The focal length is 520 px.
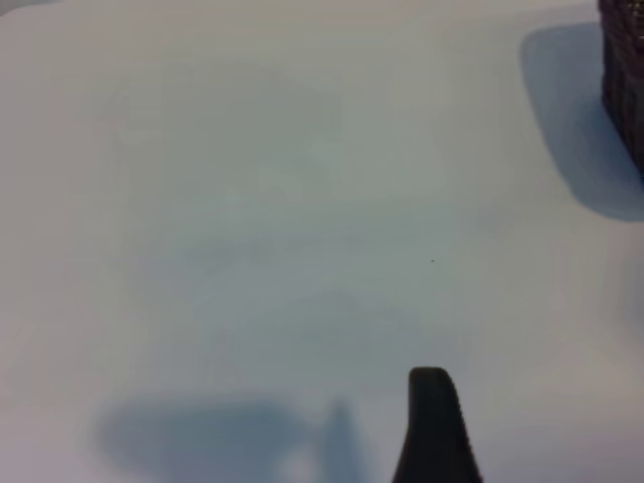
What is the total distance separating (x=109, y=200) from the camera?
31.8 centimetres

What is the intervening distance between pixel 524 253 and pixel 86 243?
0.248 meters

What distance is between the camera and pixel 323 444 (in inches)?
9.44

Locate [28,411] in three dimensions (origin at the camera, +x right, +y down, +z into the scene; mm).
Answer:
(-146, 89, 255)

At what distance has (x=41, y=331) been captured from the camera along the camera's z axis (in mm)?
276

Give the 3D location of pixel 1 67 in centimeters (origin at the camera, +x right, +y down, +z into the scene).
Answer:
(-23.9, -11.7, 38.4)

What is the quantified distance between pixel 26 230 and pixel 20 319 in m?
0.057

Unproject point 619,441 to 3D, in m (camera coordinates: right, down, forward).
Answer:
(0.130, 0.095, 0.234)

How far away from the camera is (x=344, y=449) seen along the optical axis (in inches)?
9.38

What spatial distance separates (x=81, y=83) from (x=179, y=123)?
88 mm

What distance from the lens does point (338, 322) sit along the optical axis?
0.883 feet

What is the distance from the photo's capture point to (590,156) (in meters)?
0.315

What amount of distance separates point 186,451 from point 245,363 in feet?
0.153

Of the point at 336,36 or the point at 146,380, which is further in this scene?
the point at 336,36

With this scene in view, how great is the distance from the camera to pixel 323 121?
1.120ft

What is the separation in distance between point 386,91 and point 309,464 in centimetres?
23.5

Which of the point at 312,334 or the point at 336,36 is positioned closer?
the point at 312,334

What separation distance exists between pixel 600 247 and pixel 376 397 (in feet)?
0.482

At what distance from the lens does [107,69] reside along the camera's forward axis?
0.379 m

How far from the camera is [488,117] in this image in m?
0.335
